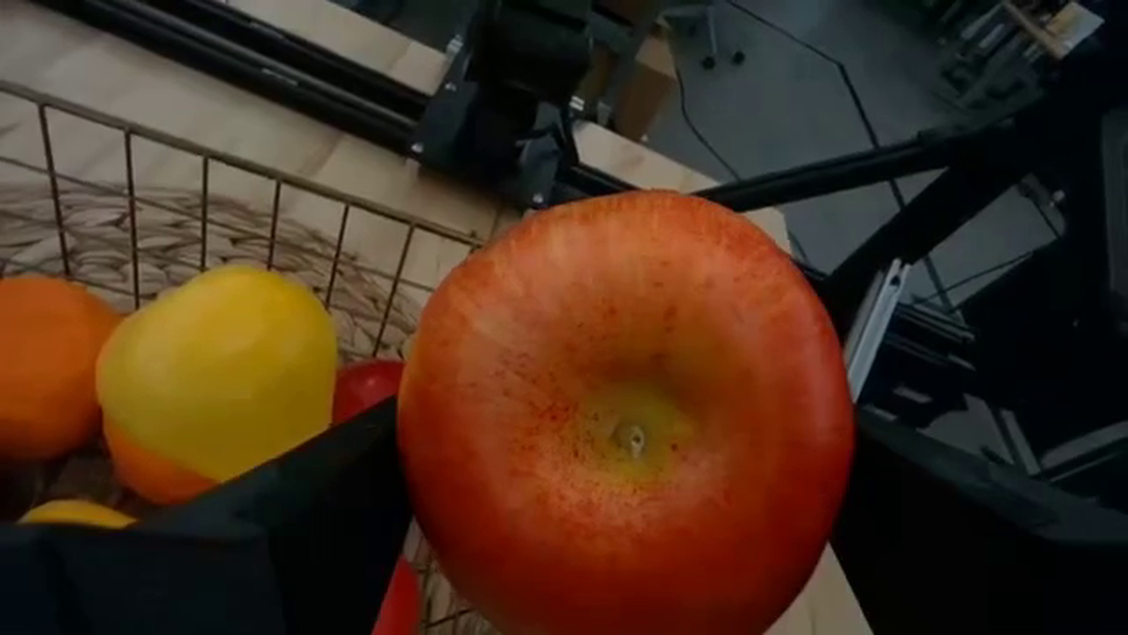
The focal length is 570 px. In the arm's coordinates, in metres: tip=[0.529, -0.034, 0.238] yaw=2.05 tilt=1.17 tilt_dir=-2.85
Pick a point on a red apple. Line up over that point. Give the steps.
Red apple: pixel (628, 411)
Going straight down, the gripper lands at: (620, 422)
Offset right in the image ≈ -0.010 m
Offset up in the image ≈ -0.015 m
Image right, in the arm's axes = (cos(yaw), sin(yaw)) = (cos(2.05), sin(2.05)) = (-0.461, 0.887)
Image up, in the arm's axes = (-sin(yaw), cos(yaw)) = (-0.887, -0.461)
Move = offset right × image right + offset up × image up = -0.010 × (-0.461, 0.887) + (-0.015) × (-0.887, -0.461) = (0.018, -0.002) m
Goal = tip + move = (0.529, -0.034) + (0.018, -0.002) = (0.547, -0.036) m
Length of the move = √(0.018² + (-0.002)²) = 0.018 m
Lined up before moving (within 0.02 m)? 0.018 < 0.02, so yes
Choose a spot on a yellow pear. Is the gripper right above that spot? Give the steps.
Yellow pear: pixel (217, 360)
Going straight down, the gripper lands at: (620, 422)
Offset right in the image ≈ -0.096 m
Offset up in the image ≈ 0.059 m
Image right, in the arm's axes = (cos(yaw), sin(yaw)) = (cos(2.05), sin(2.05)) = (-0.461, 0.887)
Image up, in the arm's axes = (-sin(yaw), cos(yaw)) = (-0.887, -0.461)
Move = offset right × image right + offset up × image up = -0.096 × (-0.461, 0.887) + 0.059 × (-0.887, -0.461) = (-0.008, -0.112) m
Goal = tip + move = (0.529, -0.034) + (-0.008, -0.112) = (0.521, -0.146) m
Length of the move = √((-0.008)² + (-0.112)²) = 0.112 m
Lined up (within 0.02 m)? 0.112 ≥ 0.02, so no
